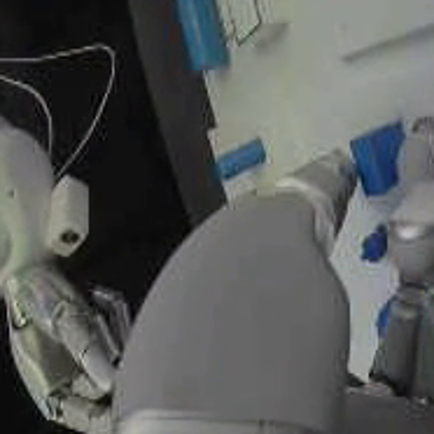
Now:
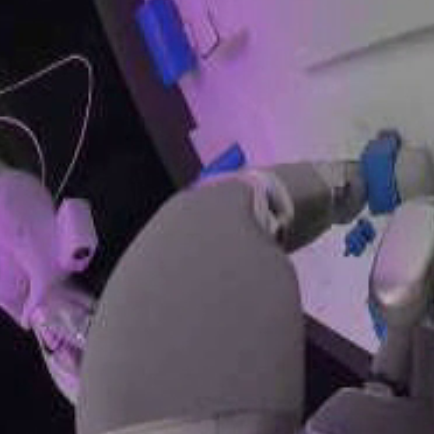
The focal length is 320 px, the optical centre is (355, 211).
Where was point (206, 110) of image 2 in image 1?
[229, 106]
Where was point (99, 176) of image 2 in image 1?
[103, 165]
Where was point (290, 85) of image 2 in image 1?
[325, 75]
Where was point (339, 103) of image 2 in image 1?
[375, 93]
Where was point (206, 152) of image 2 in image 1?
[221, 153]
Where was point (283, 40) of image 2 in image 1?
[325, 28]
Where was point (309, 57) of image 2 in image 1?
[351, 42]
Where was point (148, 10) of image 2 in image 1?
out of view
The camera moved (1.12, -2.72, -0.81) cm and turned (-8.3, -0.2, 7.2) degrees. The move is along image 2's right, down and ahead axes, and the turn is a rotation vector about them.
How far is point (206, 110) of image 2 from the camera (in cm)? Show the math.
In image 1: (229, 106)
Lens distortion: too large to triangulate
Depth ≈ 27.9 cm
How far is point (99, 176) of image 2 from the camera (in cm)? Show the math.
In image 1: (103, 165)
Lens distortion: too large to triangulate
Depth ≈ 50.9 cm
